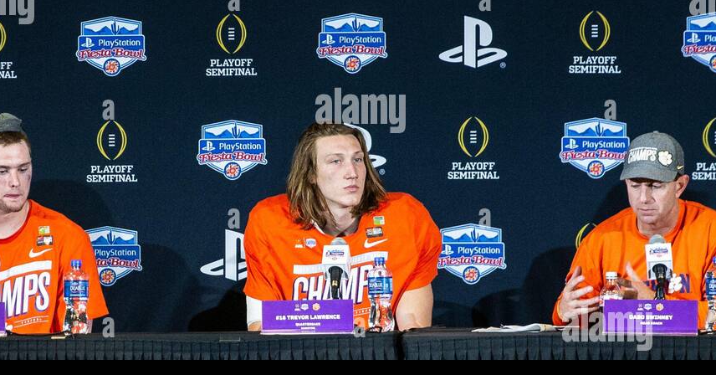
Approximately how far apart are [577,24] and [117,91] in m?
2.06

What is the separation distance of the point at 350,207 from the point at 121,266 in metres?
1.25

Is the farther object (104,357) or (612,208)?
(612,208)

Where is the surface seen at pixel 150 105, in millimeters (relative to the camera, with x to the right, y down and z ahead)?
(-927, -367, 4613)

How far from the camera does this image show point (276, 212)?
4034 mm

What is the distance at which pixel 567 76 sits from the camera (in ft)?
14.8

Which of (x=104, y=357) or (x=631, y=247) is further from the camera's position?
(x=631, y=247)

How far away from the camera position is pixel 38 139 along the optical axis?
15.2ft

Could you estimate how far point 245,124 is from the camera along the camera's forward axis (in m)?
4.59

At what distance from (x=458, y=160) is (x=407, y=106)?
325 mm

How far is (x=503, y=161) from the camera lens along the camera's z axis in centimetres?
455

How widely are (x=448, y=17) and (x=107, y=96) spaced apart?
1557 millimetres

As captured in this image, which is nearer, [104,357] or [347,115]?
[104,357]

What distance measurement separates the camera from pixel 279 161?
15.0ft

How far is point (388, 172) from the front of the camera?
15.0ft

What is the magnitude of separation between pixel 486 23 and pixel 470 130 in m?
0.48

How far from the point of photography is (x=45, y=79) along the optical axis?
182 inches

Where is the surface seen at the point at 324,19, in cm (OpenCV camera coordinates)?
(-15, -74, 458)

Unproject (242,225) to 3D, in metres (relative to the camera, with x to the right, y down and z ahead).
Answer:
(-0.51, 0.17, 4.62)

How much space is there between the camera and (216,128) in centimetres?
460

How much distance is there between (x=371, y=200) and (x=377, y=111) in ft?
2.25
